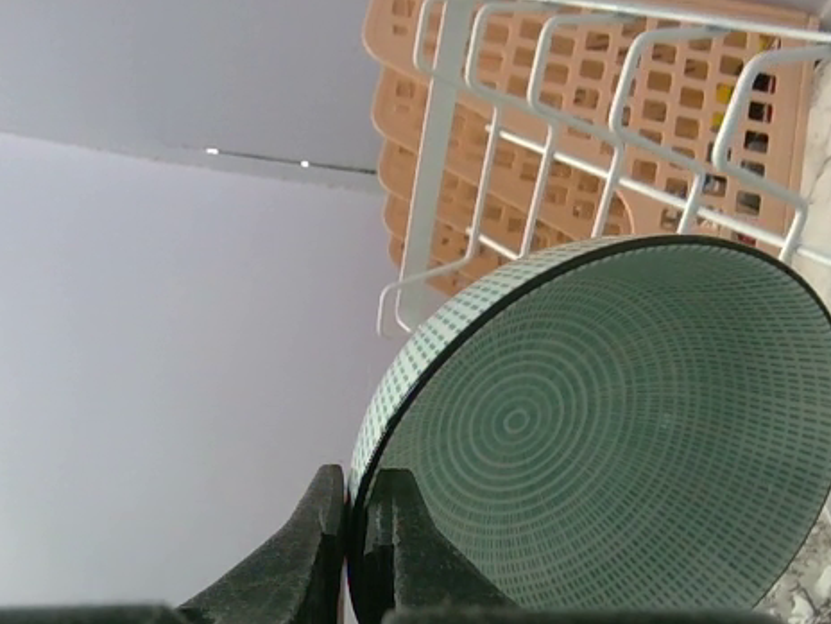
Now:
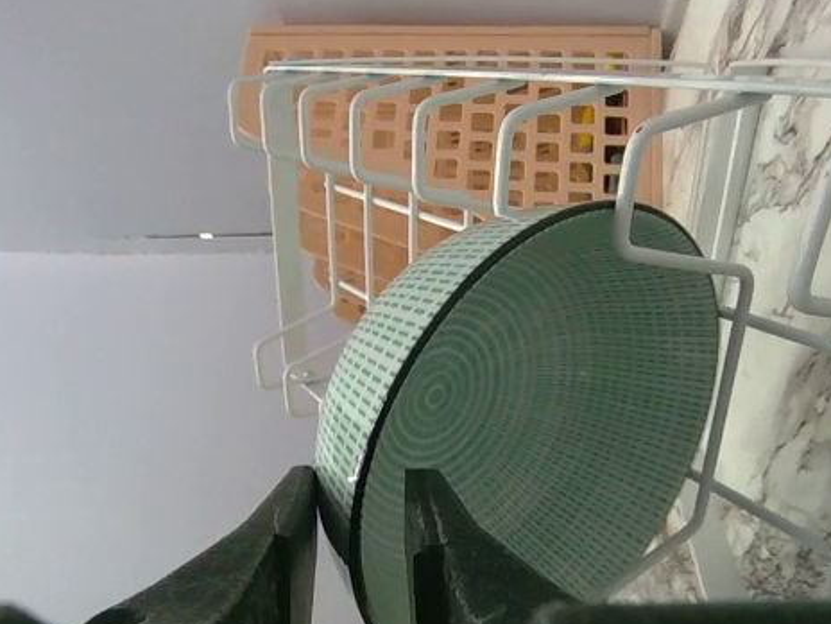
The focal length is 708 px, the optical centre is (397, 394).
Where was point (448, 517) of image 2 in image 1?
on the gripper
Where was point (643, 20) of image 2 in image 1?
[803, 5]
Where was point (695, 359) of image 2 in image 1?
moved
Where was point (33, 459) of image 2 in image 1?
[59, 362]
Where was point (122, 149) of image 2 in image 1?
[208, 52]
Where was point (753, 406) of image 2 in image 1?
out of view
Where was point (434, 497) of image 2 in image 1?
on the gripper
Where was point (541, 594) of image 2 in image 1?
on the gripper
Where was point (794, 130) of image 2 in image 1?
out of view
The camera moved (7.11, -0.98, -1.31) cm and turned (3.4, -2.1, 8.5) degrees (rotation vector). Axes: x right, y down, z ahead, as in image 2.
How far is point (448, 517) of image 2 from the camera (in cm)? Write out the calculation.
Match in image 1: it moves with the camera, so can't triangulate
Depth by eye ≈ 11.3 cm
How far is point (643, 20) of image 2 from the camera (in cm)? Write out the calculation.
Match in image 1: (803, 5)
Lens distortion: small
With the camera's turn undone = (803, 5) rotated by (-3.4, 2.1, -8.5) degrees = (765, -5)
Disparity in x = 765 - 643 = 122 px
Pixels from centre = 765 - 397 = 368 px
Depth = (focal length · move right - pixels from centre · move ahead) / disparity = (708 · 7.11 - 368 · (-1.31)) / 122 = (5033.88 - (-482.08)) / 122 = 5515.96 / 122 = 45.2 cm
